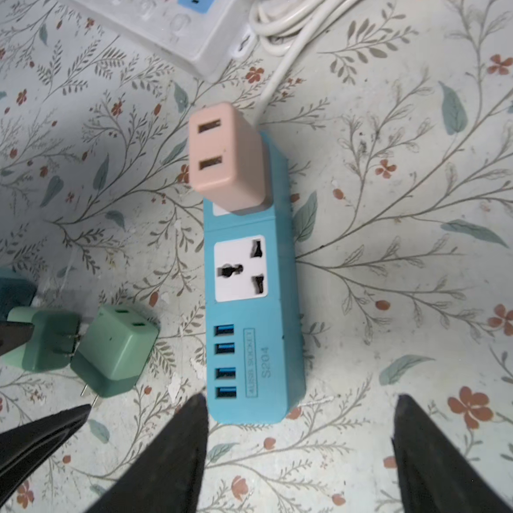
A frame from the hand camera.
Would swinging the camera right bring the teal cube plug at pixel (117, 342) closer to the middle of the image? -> No.
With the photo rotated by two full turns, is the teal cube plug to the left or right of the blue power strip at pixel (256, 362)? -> Left.
